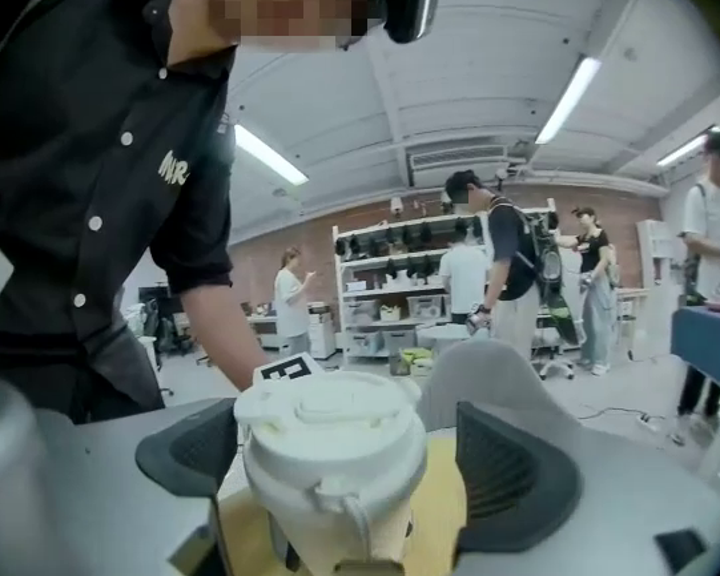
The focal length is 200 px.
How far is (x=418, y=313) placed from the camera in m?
2.596

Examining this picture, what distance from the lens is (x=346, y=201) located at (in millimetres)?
3591

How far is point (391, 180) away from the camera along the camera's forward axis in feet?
11.004

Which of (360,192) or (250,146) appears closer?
(250,146)

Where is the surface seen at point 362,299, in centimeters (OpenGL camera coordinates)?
(4.1, -18.2, -307.5)

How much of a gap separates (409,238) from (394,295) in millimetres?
863

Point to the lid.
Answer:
(333, 425)

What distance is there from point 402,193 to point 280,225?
100.73 inches

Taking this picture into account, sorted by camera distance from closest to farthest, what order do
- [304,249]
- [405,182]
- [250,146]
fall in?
[250,146], [405,182], [304,249]

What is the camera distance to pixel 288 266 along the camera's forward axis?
214.9 centimetres

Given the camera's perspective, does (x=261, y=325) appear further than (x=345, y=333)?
Yes

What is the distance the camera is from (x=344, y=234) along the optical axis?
2.928 m

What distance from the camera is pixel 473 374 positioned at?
1.815 feet

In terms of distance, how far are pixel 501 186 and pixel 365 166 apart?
201.7 centimetres

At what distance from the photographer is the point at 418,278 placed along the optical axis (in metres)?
2.672

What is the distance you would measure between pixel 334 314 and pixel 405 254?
1.703 meters

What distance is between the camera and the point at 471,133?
1954 millimetres

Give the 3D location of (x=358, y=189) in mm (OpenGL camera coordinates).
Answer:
(-7, 1821, -3566)
